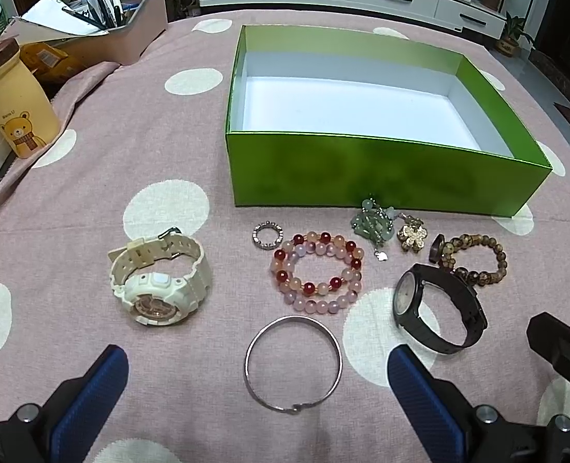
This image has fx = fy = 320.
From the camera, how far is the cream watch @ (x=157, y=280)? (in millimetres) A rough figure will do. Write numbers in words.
One hundred sixty-seven millimetres
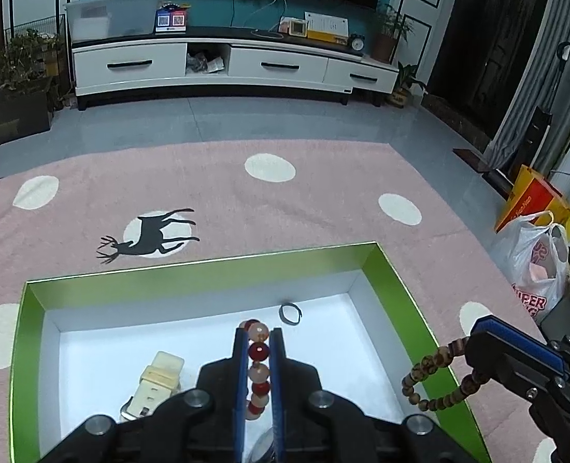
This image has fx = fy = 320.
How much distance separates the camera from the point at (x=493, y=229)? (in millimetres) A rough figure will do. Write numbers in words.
One thousand three hundred fifty-three millimetres
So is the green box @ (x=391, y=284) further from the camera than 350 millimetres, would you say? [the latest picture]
No
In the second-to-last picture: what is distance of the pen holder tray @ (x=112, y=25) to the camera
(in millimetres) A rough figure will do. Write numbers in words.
Three hundred fifty-two millimetres
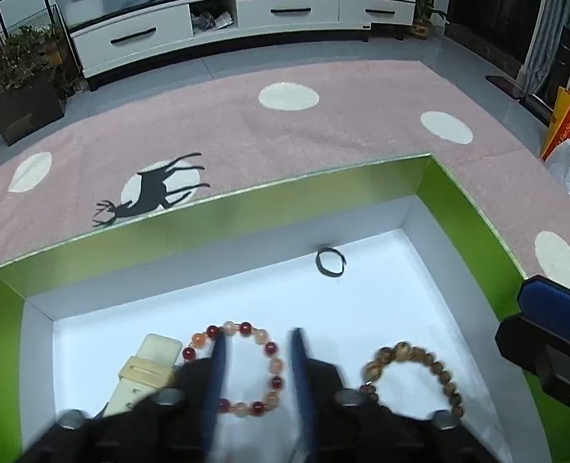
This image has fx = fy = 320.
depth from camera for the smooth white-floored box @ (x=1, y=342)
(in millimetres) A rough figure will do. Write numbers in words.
One hundred fourteen millimetres
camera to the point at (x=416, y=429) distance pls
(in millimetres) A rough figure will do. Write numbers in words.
Sixty-seven millimetres
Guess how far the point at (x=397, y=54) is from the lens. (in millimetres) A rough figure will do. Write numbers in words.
One thousand six hundred forty-four millimetres
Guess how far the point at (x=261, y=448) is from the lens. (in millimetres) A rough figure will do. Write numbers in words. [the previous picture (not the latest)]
One hundred seventy-two millimetres
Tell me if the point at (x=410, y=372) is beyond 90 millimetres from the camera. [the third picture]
Yes
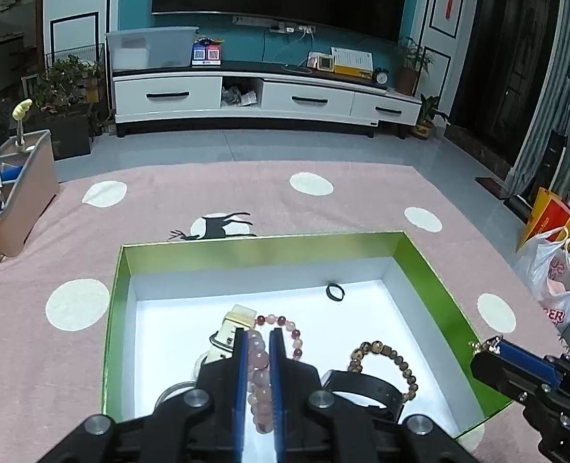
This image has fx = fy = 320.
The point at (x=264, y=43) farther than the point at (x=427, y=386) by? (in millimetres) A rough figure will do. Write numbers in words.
One thousand five hundred sixty-two millimetres
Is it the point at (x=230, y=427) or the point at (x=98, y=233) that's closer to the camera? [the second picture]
The point at (x=230, y=427)
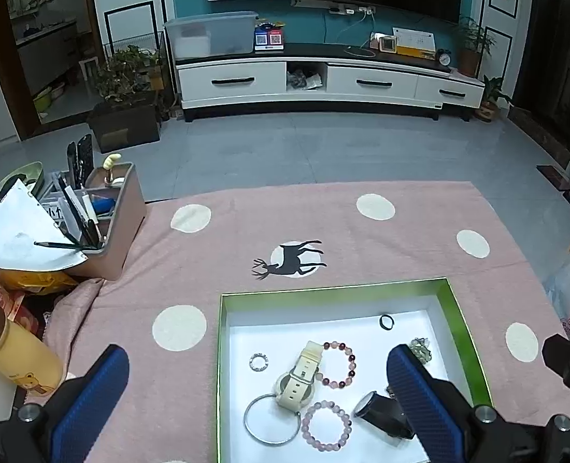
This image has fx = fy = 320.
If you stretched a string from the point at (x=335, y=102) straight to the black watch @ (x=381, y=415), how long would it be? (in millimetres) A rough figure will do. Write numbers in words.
One thousand eight hundred seventy-nine millimetres
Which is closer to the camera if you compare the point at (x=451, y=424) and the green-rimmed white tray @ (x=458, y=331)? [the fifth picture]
The point at (x=451, y=424)
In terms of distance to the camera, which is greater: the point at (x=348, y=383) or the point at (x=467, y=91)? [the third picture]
The point at (x=467, y=91)
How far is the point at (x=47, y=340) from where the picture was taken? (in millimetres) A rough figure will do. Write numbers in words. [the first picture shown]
One hundred seventy-four millimetres
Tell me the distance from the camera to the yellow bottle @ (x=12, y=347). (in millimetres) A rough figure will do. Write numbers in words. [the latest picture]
Two hundred thirty-six millimetres
